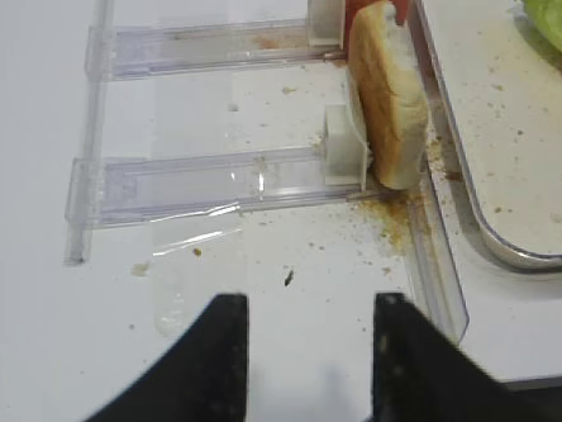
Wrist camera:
1. From this vantage point, how far off is pixel 399,91? (in centimeters) A rough figure will do. Answer in JSON.
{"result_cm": 30}
2. From this vantage point, how far off is pixel 132,271? (in centimeters) A rough figure will do. Answer in JSON.
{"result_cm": 35}
3. From this vantage point, how far off is pixel 437,133? (in centimeters) A rough figure will do. Answer in JSON.
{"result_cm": 39}
